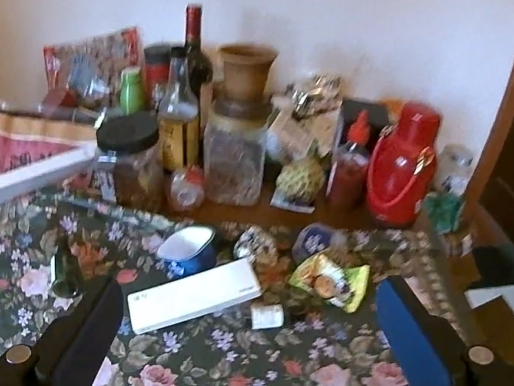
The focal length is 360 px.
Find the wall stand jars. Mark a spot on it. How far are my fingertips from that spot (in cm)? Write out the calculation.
Where the fingertips would meet: pixel (249, 277), depth: about 13.1 cm
Wall stand jars: pixel (234, 157), depth: about 54.7 cm
Forward = object depth - fingertip depth = 54.7 - 13.1 = 41.6 cm
Right of the fingertips: about -2.3 cm
Down from the fingertips: about -7.5 cm
Straight-line distance = sqrt(forward^2 + right^2 + down^2) = sqrt(41.6^2 + (-2.3)^2 + (-7.5)^2) = 42.3 cm
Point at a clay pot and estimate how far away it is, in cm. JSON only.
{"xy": [245, 69], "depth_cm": 47.9}
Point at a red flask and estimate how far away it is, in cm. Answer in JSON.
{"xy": [401, 163], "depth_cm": 50.6}
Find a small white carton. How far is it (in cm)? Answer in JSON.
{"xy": [266, 316], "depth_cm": 39.6}
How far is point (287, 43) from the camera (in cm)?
73.9
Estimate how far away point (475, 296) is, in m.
1.30
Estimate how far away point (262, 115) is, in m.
0.53
